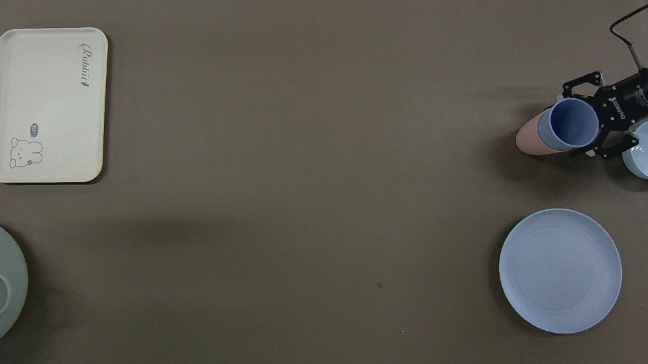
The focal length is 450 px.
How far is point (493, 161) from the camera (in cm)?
85.5
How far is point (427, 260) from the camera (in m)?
0.840
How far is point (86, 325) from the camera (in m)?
0.816
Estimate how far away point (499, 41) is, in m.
0.886
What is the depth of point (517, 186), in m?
0.850
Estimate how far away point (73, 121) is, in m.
0.863
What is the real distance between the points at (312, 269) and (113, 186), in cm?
41.0
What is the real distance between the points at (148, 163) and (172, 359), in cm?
36.7
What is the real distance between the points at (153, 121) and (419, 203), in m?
0.540
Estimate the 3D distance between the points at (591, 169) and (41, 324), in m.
1.071
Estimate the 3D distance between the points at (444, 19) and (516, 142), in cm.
28.3
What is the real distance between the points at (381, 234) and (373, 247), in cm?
3.0
